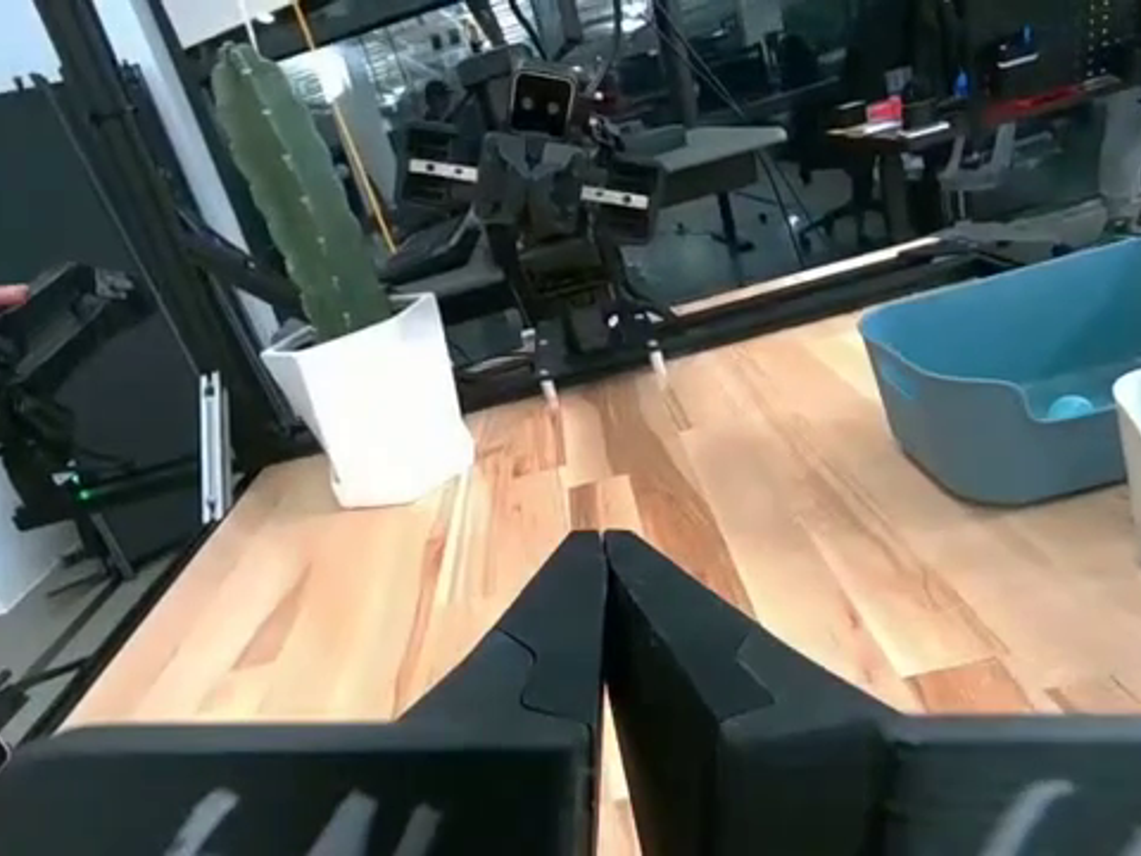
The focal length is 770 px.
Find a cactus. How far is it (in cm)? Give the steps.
Pixel: (279, 153)
Opposite edges: (257, 205), (333, 170)
Size in the image = sqrt((333 - 257)^2 + (205 - 170)^2) = 84 px
Physical size: about 6.2 cm
Depth = focal length * physical size / size in the image = 770 * 6.2 / 84 = 56.8 cm
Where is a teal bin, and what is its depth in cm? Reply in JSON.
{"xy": [1004, 353], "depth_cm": 48.0}
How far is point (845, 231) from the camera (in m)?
3.721
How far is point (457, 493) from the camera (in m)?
0.599
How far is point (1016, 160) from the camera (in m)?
3.146
